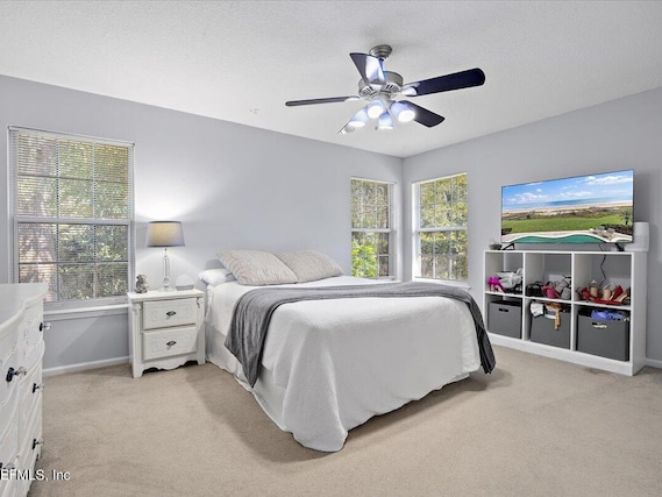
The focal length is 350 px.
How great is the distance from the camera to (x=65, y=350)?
9.60 feet

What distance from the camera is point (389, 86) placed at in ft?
7.76

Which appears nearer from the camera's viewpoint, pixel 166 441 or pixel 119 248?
pixel 166 441

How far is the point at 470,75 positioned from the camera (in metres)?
2.08

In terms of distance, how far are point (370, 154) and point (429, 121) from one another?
97.5 inches

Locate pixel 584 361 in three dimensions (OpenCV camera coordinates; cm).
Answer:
(228, 102, 329)

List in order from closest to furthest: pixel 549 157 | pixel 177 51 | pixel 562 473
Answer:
pixel 562 473 → pixel 177 51 → pixel 549 157

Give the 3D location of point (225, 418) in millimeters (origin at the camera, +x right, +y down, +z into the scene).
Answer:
(-675, 1079, 2215)

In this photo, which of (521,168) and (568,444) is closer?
(568,444)

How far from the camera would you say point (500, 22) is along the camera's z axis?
2.21 meters

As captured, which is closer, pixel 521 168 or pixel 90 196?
pixel 90 196

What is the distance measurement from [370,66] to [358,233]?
3.16 m

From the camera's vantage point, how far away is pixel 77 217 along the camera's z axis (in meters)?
3.04

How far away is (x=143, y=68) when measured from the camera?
2623 millimetres

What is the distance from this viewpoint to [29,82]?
2.79 meters

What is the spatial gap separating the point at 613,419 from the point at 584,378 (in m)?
0.74

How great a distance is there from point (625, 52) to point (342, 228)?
10.4ft

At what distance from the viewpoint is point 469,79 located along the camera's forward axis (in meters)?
2.12

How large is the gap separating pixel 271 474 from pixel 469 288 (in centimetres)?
370

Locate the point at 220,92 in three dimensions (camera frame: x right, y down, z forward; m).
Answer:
(-0.98, -1.38, 3.08)

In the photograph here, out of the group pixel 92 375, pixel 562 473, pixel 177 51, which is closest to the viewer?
pixel 562 473

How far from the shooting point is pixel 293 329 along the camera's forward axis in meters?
2.02

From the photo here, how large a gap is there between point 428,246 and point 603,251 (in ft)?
7.38
